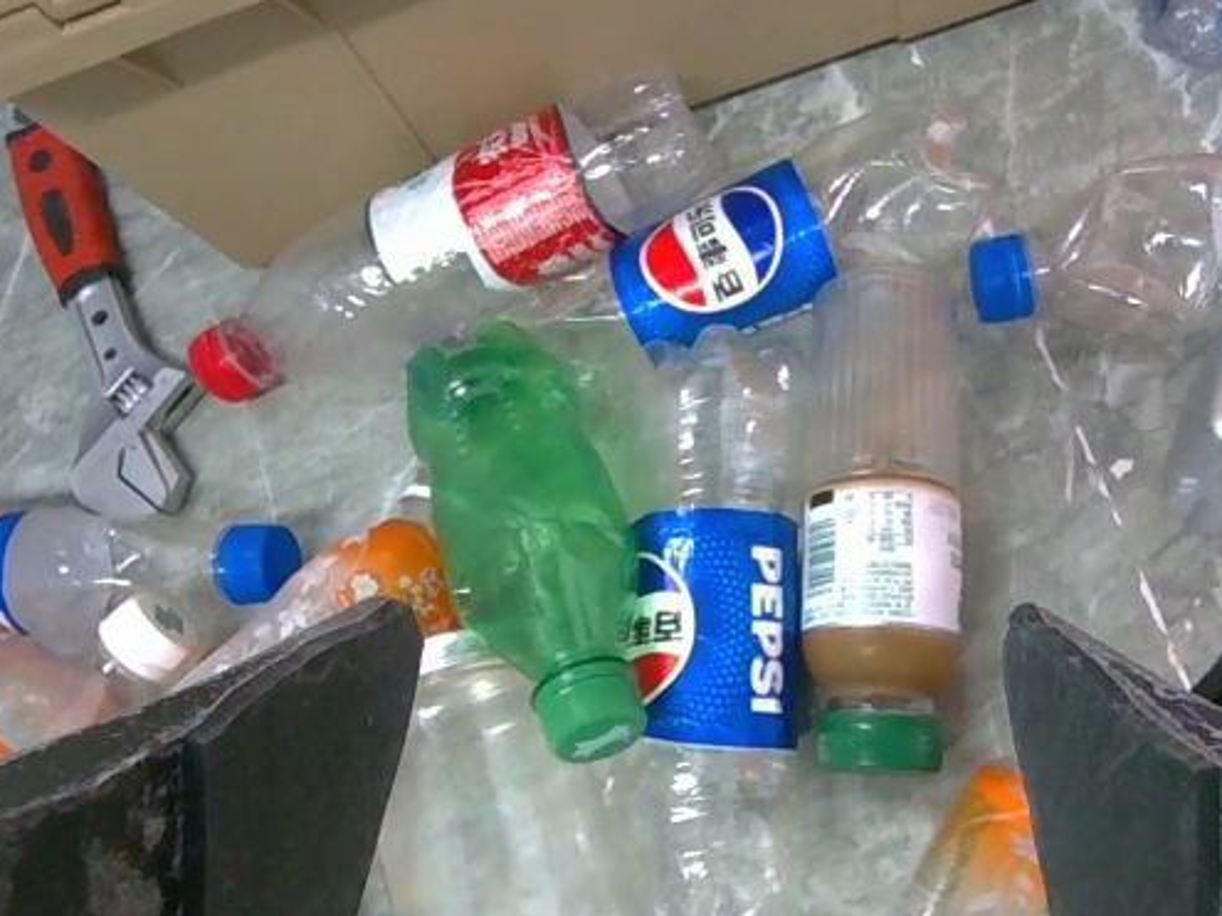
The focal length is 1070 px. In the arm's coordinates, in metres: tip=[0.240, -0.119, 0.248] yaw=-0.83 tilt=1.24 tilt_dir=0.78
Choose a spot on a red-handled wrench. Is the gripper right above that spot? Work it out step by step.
Red-handled wrench: at (97, 304)
Spot straight below the gripper: (823, 778)
Gap right in the image ≈ -0.320 m
Gap up in the image ≈ 0.204 m
Image right, in the arm's axes = (cos(yaw), sin(yaw)) = (cos(-0.83), sin(-0.83)) = (0.675, -0.738)
Image up, in the arm's axes = (-sin(yaw), cos(yaw)) = (0.738, 0.675)
Move = gap right × image right + gap up × image up = -0.320 × (0.675, -0.738) + 0.204 × (0.738, 0.675) = (-0.065, 0.374) m
New position = tip + move = (0.240, -0.119) + (-0.065, 0.374) = (0.175, 0.255) m
Distance to move = √((-0.065)² + 0.374²) = 0.380 m
Lined up (within 0.02 m)? 0.380 ≥ 0.02, so no
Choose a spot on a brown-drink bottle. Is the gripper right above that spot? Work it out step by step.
Brown-drink bottle: at (882, 541)
Spot straight below the gripper: (823, 778)
Gap right in the image ≈ 0.023 m
Gap up in the image ≈ 0.068 m
Image right, in the arm's axes = (cos(yaw), sin(yaw)) = (cos(-0.83), sin(-0.83)) = (0.675, -0.738)
Image up, in the arm's axes = (-sin(yaw), cos(yaw)) = (0.738, 0.675)
Move = gap right × image right + gap up × image up = 0.023 × (0.675, -0.738) + 0.068 × (0.738, 0.675) = (0.066, 0.029) m
New position = tip + move = (0.240, -0.119) + (0.066, 0.029) = (0.306, -0.090) m
Distance to move = √(0.066² + 0.029²) = 0.072 m
Lined up (within 0.02 m)? 0.072 ≥ 0.02, so no
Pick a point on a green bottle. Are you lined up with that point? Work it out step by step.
Green bottle: at (529, 514)
Spot straight below the gripper: (823, 778)
Gap right in the image ≈ -0.089 m
Gap up in the image ≈ 0.077 m
Image right, in the arm's axes = (cos(yaw), sin(yaw)) = (cos(-0.83), sin(-0.83)) = (0.675, -0.738)
Image up, in the arm's axes = (-sin(yaw), cos(yaw)) = (0.738, 0.675)
Move = gap right × image right + gap up × image up = -0.089 × (0.675, -0.738) + 0.077 × (0.738, 0.675) = (-0.003, 0.118) m
New position = tip + move = (0.240, -0.119) + (-0.003, 0.118) = (0.237, -0.001) m
Distance to move = √((-0.003)² + 0.118²) = 0.118 m
Lined up (within 0.02 m)? 0.118 ≥ 0.02, so no
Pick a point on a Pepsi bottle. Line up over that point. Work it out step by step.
Pepsi bottle: at (727, 613)
Spot straight below the gripper: (823, 778)
Gap right in the image ≈ -0.026 m
Gap up in the image ≈ 0.047 m
Image right, in the arm's axes = (cos(yaw), sin(yaw)) = (cos(-0.83), sin(-0.83)) = (0.675, -0.738)
Image up, in the arm's axes = (-sin(yaw), cos(yaw)) = (0.738, 0.675)
Move = gap right × image right + gap up × image up = -0.026 × (0.675, -0.738) + 0.047 × (0.738, 0.675) = (0.017, 0.051) m
New position = tip + move = (0.240, -0.119) + (0.017, 0.051) = (0.257, -0.068) m
Distance to move = √(0.017² + 0.051²) = 0.054 m
Already lined up (within 0.02 m)? 0.054 ≥ 0.02, so no
